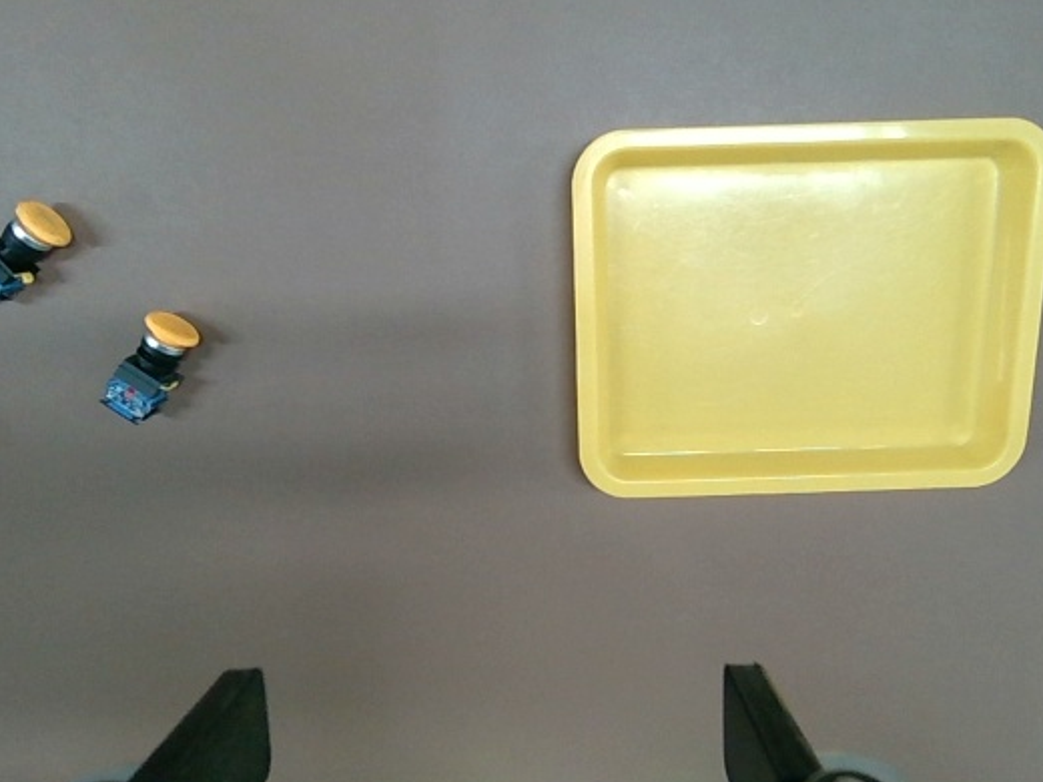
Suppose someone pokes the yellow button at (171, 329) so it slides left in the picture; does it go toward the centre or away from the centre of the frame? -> away from the centre
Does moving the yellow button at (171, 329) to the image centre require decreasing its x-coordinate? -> no
